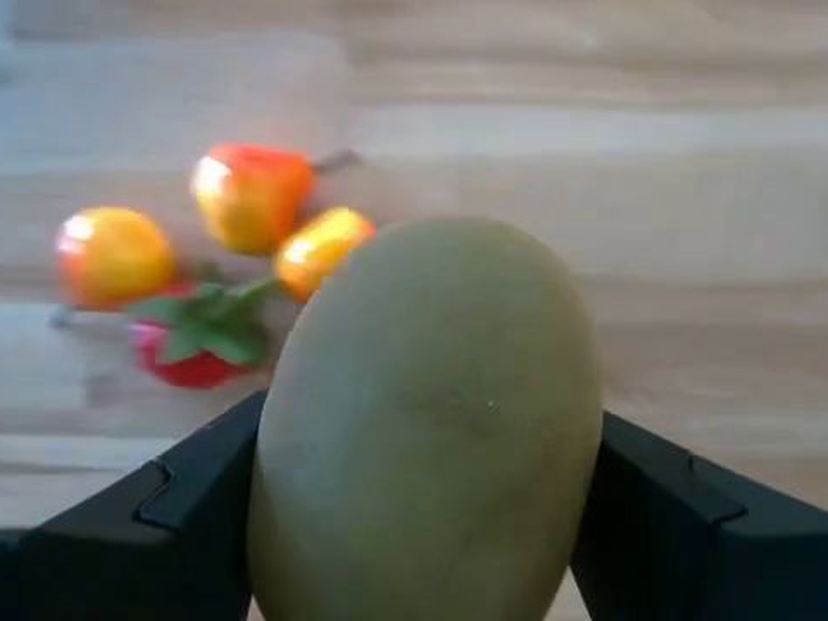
* **the small orange fruit at [116, 256] depth (from camera) (meters):** 0.158
* **width of the small orange fruit at [116, 256] (meters):** 0.032
